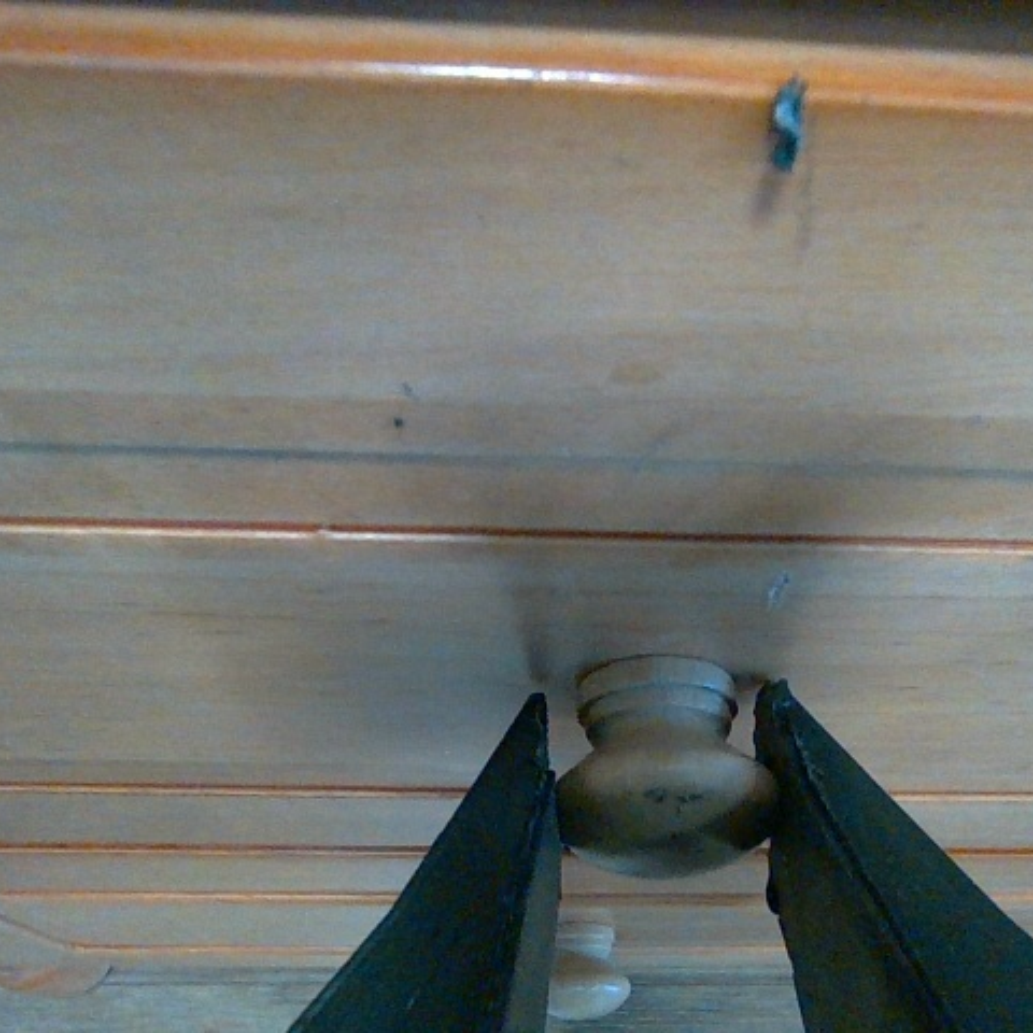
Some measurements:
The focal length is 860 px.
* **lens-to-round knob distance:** 0.082 metres
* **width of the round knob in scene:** 0.019 metres
